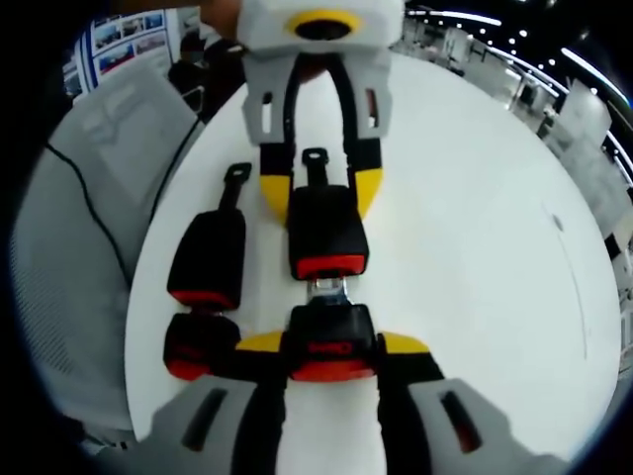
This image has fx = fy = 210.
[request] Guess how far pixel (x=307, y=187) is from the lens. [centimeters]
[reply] 16.2 cm.
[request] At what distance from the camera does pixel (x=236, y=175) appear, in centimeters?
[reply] 19.7 cm.
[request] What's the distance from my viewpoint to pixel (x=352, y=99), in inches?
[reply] 4.3 in.
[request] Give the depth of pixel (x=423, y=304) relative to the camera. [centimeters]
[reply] 14.1 cm.
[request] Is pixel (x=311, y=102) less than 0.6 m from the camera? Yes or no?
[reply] Yes.
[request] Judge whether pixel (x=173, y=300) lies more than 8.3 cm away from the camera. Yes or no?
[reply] Yes.
